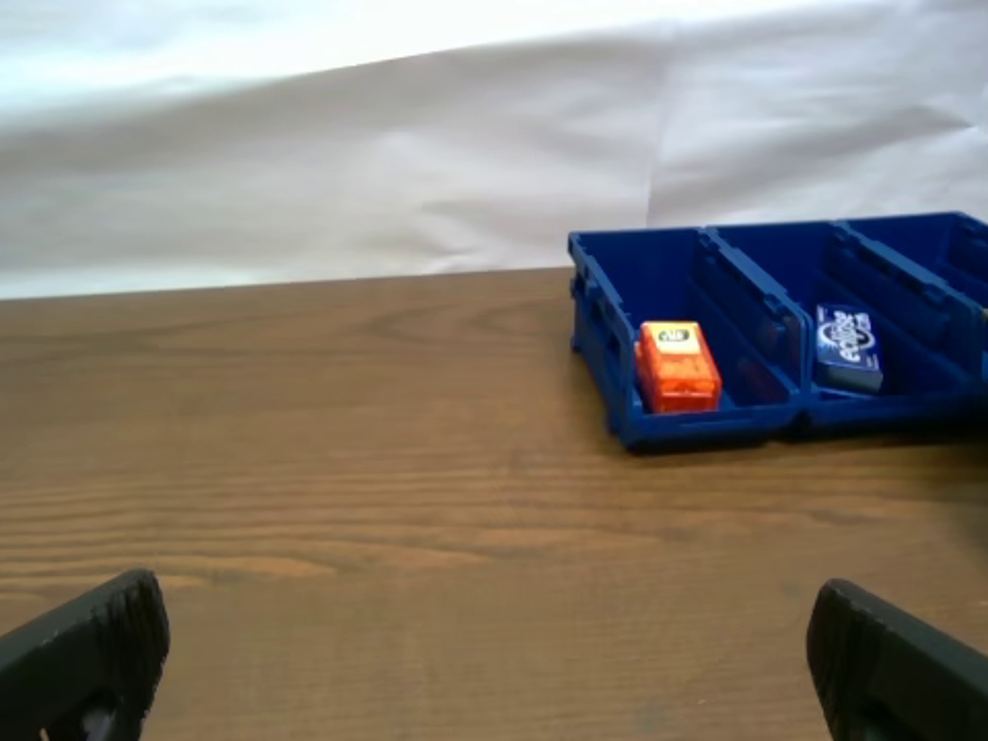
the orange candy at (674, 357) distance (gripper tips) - 13 in
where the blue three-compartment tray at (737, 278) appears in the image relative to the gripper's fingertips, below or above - above
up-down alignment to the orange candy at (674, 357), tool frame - down: 4 in
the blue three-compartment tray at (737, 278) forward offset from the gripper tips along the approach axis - 13 in
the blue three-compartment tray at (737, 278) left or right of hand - right
